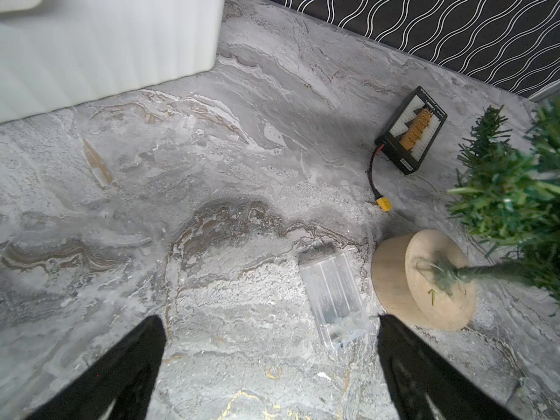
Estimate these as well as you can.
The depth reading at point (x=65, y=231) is nineteen centimetres.
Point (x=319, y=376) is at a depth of twenty-three centimetres.
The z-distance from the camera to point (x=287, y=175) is twenty-eight centimetres.
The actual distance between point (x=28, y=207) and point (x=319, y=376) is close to twenty-nine centimetres.
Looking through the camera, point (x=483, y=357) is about thirty-one centimetres away.
